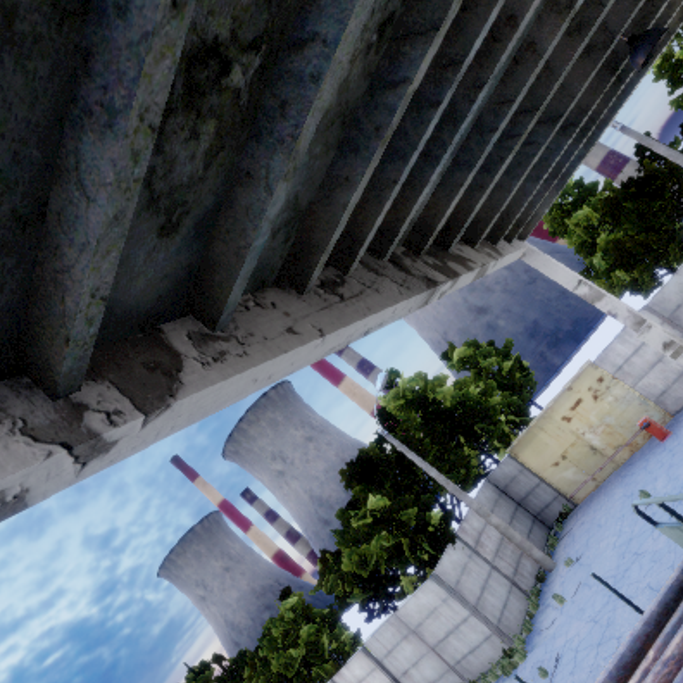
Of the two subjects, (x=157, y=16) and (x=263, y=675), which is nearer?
(x=157, y=16)

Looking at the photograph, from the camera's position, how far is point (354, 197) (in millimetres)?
4310

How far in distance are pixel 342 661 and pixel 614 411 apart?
17627 millimetres

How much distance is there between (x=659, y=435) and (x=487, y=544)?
26.3 feet

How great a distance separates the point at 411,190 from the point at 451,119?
771 mm

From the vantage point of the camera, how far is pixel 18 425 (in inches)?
86.4

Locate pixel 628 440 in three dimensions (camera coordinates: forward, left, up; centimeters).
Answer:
(2319, -1142, -409)

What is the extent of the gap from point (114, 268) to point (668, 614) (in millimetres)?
6581

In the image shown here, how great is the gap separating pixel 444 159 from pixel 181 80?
414cm

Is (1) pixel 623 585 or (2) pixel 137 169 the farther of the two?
(1) pixel 623 585

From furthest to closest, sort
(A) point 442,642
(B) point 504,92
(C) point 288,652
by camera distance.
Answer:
(C) point 288,652, (A) point 442,642, (B) point 504,92

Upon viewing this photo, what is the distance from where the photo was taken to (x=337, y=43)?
279cm

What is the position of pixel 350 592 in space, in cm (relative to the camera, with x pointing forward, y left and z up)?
(2726, -38, -1275)

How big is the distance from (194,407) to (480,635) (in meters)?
20.9

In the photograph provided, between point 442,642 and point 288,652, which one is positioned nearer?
point 442,642

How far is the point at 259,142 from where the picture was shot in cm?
308

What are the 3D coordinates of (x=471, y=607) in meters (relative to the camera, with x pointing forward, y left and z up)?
(20.11, -4.68, -9.81)

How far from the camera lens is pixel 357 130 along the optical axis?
415 centimetres

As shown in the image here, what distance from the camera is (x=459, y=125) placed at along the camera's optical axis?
5875 mm

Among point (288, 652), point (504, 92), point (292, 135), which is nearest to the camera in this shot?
point (292, 135)

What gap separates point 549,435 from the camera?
86.0 ft

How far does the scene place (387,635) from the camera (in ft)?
73.3

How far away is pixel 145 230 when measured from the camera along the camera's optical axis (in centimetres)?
276
